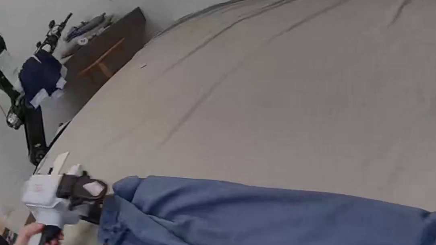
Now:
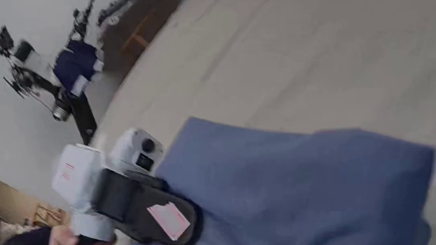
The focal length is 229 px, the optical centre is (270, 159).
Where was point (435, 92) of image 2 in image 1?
[325, 160]
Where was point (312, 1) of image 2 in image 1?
[262, 84]
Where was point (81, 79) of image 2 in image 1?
[42, 92]
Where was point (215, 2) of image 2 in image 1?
[184, 56]
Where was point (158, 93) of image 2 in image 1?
[128, 130]
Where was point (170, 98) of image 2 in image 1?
[141, 138]
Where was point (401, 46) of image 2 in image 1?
[312, 130]
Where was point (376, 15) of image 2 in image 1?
[301, 106]
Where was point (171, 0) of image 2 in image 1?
[137, 35]
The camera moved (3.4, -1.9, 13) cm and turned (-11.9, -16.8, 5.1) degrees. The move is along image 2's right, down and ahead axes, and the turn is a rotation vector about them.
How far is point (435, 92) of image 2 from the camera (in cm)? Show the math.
In image 1: (325, 160)
Lens distortion: too large to triangulate
Depth by eye ≈ 14.2 cm
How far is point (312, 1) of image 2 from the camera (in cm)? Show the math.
In image 1: (262, 84)
Lens distortion: too large to triangulate
Depth by eye ≈ 29.1 cm
